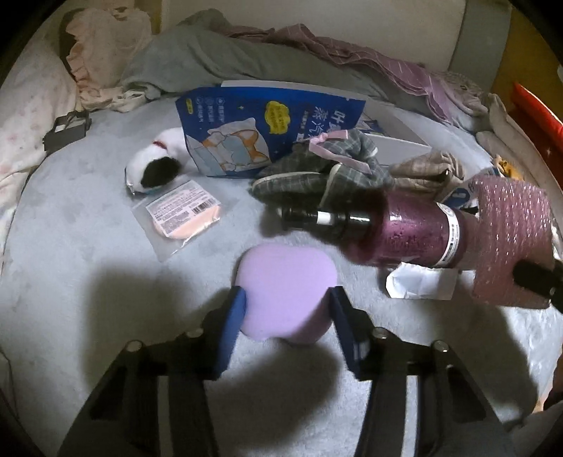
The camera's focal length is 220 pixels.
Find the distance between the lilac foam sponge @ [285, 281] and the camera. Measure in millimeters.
About 119 mm.
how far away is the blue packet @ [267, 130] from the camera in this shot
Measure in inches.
The blue packet @ [267, 130] sits about 5.4 in away.
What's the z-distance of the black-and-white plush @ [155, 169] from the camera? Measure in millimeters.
Looks like 145 mm.
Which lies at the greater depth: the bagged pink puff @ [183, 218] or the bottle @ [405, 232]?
That's the bagged pink puff.
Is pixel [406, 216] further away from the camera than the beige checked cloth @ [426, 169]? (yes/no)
no
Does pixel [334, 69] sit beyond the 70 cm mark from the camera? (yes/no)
no
